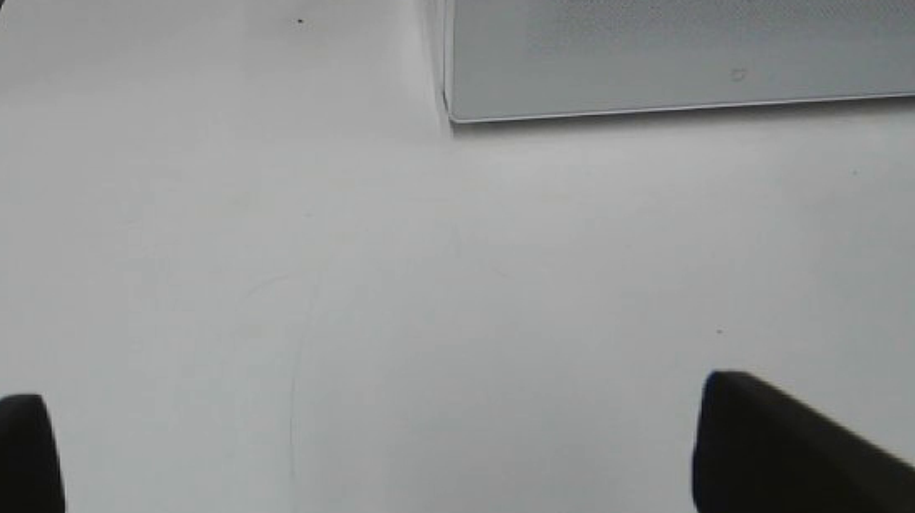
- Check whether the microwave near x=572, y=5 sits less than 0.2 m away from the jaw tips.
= no
